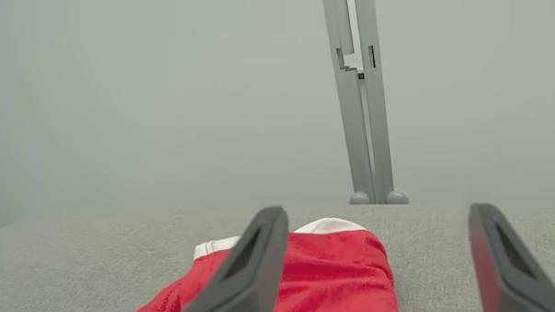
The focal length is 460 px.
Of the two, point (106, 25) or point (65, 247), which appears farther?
point (106, 25)

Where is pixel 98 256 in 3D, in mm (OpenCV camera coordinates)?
(-187, 108, 519)

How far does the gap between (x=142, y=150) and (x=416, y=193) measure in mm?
565

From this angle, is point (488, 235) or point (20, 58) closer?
point (488, 235)

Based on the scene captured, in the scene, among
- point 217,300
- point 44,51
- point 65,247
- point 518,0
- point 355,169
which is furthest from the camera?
point 44,51

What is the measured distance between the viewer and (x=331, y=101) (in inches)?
31.32

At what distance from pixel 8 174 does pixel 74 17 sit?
464 millimetres

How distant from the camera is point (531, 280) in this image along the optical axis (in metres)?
0.077

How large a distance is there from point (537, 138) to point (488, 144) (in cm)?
7.6

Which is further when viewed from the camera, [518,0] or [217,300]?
[518,0]

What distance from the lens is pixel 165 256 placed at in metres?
0.480

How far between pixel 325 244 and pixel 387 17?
49.2cm

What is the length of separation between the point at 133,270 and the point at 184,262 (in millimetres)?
50

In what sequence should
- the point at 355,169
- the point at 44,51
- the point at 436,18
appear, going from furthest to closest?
the point at 44,51 → the point at 355,169 → the point at 436,18

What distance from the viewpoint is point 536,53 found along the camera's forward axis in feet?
2.076

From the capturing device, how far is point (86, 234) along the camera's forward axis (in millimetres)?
585

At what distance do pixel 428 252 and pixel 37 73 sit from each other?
0.920m

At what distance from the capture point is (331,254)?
1.044ft

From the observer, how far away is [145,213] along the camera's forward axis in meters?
0.620

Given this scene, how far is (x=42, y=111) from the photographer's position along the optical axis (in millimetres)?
1061

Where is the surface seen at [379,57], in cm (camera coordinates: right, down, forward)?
(16.4, -15.9, 73.4)

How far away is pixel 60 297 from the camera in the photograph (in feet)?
1.477

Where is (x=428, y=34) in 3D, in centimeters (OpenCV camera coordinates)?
(23.3, -18.8, 68.8)
